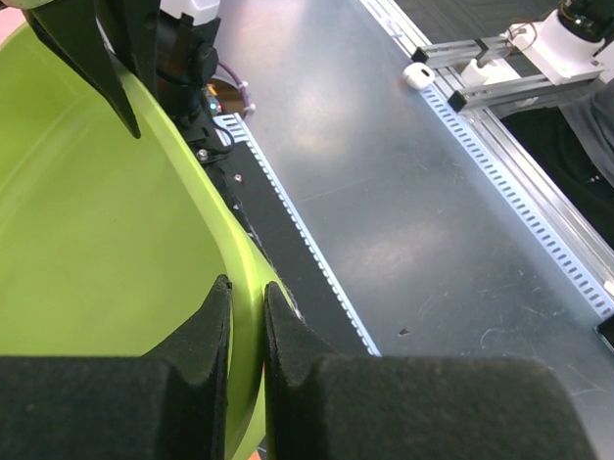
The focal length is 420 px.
the large container at x=54, y=237 forward separation from fingertips along the gripper's axis (cm) ... 7.5
lateral move to align with the large container at x=54, y=237 (cm; use signs: + is right) ... -11.6
